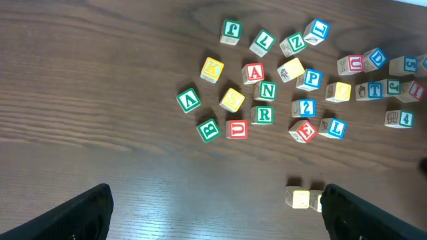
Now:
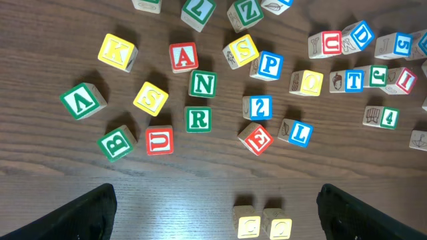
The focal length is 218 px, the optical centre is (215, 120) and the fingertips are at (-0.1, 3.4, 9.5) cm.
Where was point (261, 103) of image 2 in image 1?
[307, 105]
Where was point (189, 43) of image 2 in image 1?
[259, 63]
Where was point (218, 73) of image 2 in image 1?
[276, 83]
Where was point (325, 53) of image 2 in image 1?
[352, 70]
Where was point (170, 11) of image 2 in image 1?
[243, 43]
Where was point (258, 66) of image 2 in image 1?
[304, 79]
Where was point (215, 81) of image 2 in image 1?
[275, 89]
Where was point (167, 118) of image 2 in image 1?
[239, 115]
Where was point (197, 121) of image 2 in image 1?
[263, 116]
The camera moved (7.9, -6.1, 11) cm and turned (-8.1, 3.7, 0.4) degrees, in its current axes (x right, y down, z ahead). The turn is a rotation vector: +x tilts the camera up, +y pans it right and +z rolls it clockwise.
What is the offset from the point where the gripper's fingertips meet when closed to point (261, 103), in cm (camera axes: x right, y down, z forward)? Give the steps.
Same point in image 1: (307, 105)
Lens distortion: small
Corrected for the turn = (307, 105) rotated by (8.1, -3.7, -0.4) degrees = (292, 74)
Shift in x = 292 - 261 = 31 px
Pixels from centre = 292 - 215 = 77 px
Depth = (focal length * move right - pixels from centre * move ahead) / shift = (218 * 7.9 - 77 * 11) / 31 = (1722.2 - 847) / 31 = 875.2 / 31 = 28.2 cm
Right of the camera = (x - centre x) * depth / focal length = (261 - 215) * 28.2 / 218 = 6.0 cm
Down from the camera = (y - centre y) * depth / focal length = (103 - 120) * 28.2 / 218 = -2.2 cm
Offset = (right, down, depth) - fingertips = (6.0, -2.2, 28.2) - (-0.1, 3.4, 9.5) = (6.1, -5.6, 18.7) cm
Between the fingers? no
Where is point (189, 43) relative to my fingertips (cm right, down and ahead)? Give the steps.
Same point in image 1: (259, 63)
Lens distortion: small
Corrected for the turn = (259, 63) rotated by (8.1, -3.7, -0.4) degrees = (246, 29)
Shift in x = 246 - 189 = 57 px
Pixels from centre = 246 - 215 = 31 px
Depth = (focal length * move right - pixels from centre * move ahead) / shift = (218 * 7.9 - 31 * 11) / 57 = (1722.2 - 341) / 57 = 1381.2 / 57 = 24.2 cm
Right of the camera = (x - centre x) * depth / focal length = (189 - 215) * 24.2 / 218 = -2.9 cm
Down from the camera = (y - centre y) * depth / focal length = (43 - 120) * 24.2 / 218 = -8.5 cm
Offset = (right, down, depth) - fingertips = (-2.9, -8.5, 24.2) - (-0.1, 3.4, 9.5) = (-2.8, -11.9, 14.7) cm
Between the fingers? no
